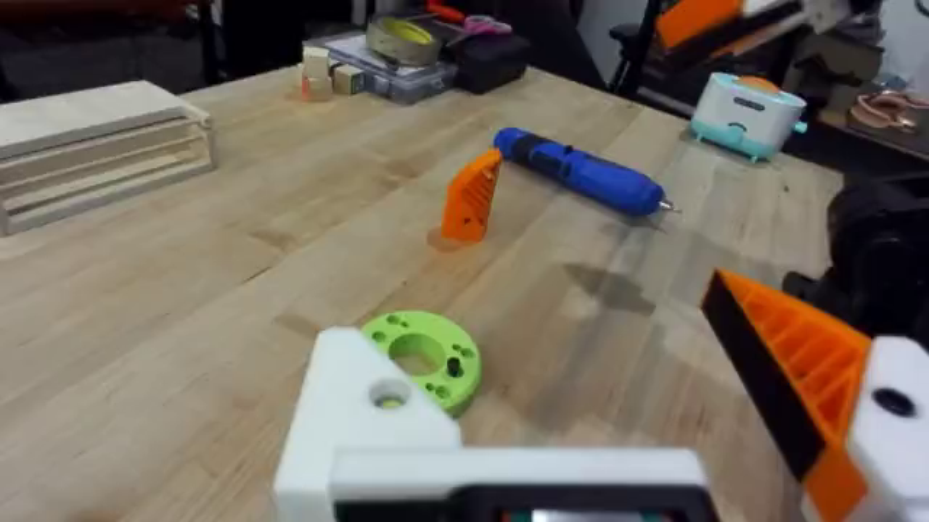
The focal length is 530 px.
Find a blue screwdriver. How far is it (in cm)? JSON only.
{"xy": [607, 181], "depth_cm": 57.4}
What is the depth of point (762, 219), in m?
0.635
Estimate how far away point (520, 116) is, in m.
0.770
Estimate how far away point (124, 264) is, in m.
0.395
